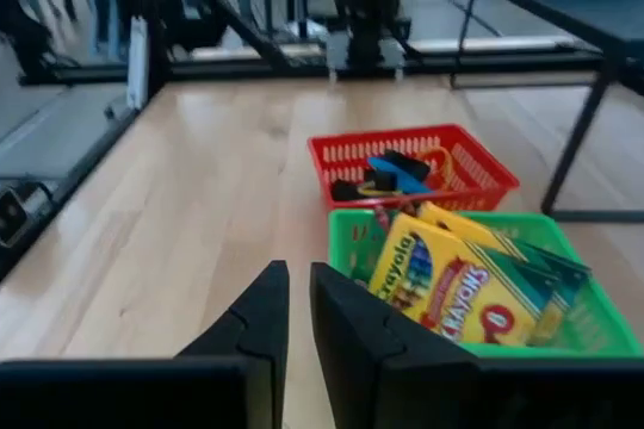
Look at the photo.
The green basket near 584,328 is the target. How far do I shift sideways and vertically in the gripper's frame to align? Right: 6.6 in / down: 3.1 in
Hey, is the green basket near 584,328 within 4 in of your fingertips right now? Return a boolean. False
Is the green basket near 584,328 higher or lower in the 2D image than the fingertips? Lower
